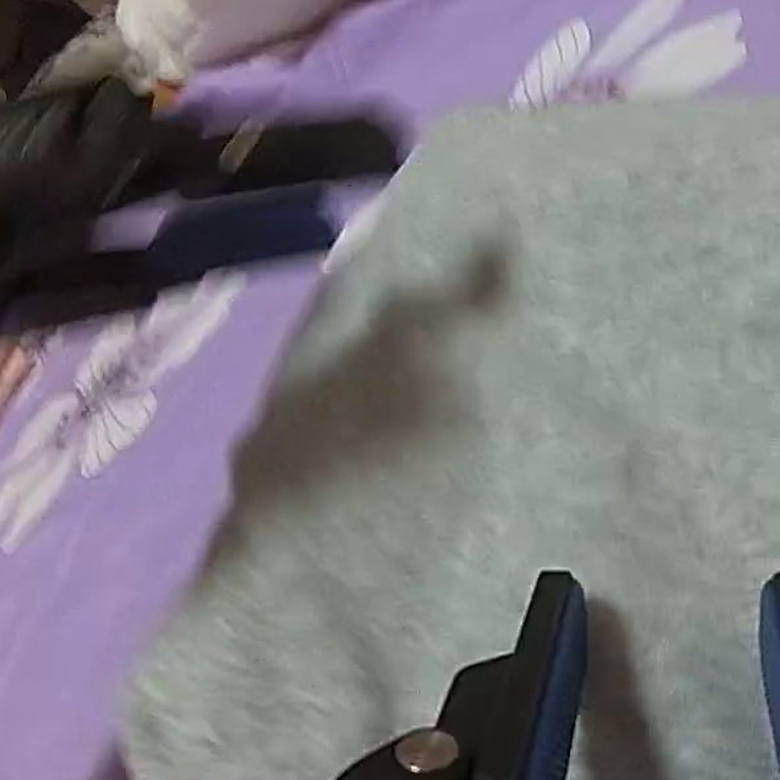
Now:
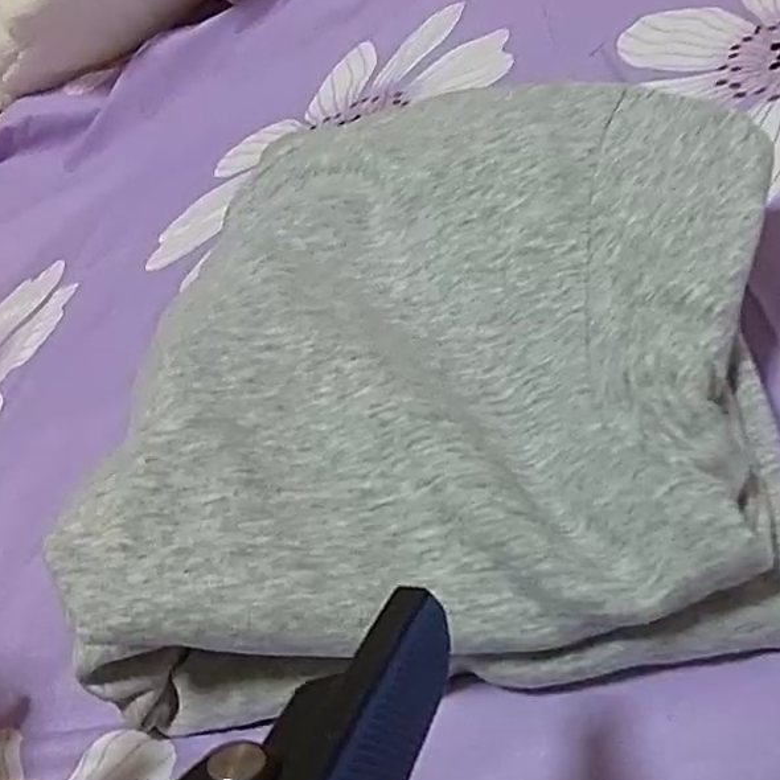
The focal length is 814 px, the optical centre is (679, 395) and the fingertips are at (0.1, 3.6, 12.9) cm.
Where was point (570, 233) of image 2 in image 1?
out of view
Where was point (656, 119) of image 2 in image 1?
out of view
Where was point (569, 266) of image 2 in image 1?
out of view
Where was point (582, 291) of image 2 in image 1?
out of view
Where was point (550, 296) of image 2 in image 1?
out of view
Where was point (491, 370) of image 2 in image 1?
[695, 486]
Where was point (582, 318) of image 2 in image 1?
out of view
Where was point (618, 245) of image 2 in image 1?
out of view
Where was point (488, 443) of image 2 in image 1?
[682, 598]
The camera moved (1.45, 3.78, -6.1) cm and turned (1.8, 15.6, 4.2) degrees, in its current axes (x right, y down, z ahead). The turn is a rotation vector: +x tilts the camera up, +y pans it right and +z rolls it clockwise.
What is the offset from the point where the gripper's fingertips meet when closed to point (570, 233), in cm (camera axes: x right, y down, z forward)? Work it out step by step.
In image 1: out of view, so can't triangulate
Estimated depth ≈ 23.5 cm
Right of the camera = (x - centre x) · depth / focal length = (570 - 679) · 23.5 / 814 = -3.1 cm
Down from the camera = (y - centre y) · depth / focal length = (233 - 395) · 23.5 / 814 = -4.7 cm
From the fingertips = (right, down, depth) - fingertips = (-3.1, -4.7, 23.5) - (0.1, 3.6, 12.9) = (-3.2, -8.3, 10.6) cm
Between the fingers? no
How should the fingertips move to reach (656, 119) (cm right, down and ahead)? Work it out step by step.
In image 1: out of view, so can't triangulate
Estimated depth ≈ 25.3 cm
Right of the camera ≈ -0.7 cm
Down from the camera ≈ -8.9 cm
From the fingertips = (right, down, depth) - fingertips = (-0.7, -8.9, 25.3) - (0.1, 3.6, 12.9) = (-0.8, -12.5, 12.4) cm
Between the fingers? no
